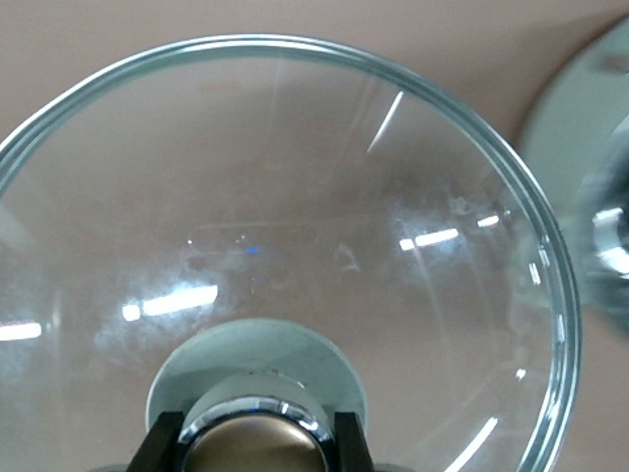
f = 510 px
Checking: how far is the surface at (465, 109) from the surface at (440, 25)?
Answer: 24.3 cm
Checking: how far is the surface at (28, 62) from the surface at (557, 429)?
Answer: 45.6 cm
Checking: how far is the surface at (578, 322) from the surface at (607, 4)?
Answer: 30.8 cm
Which one is closer up, the surface at (465, 109) or the surface at (607, 4)?
Answer: The surface at (465, 109)
the surface at (483, 109) further from lens than the surface at (578, 322)
(yes/no)
Answer: Yes
how far away is the surface at (28, 62) from the camera in this shot
Answer: 41.7 cm
what depth is the surface at (440, 25) at
Answer: 40.5 cm
Depth to the surface at (557, 429), please.
Answer: 20.1 cm
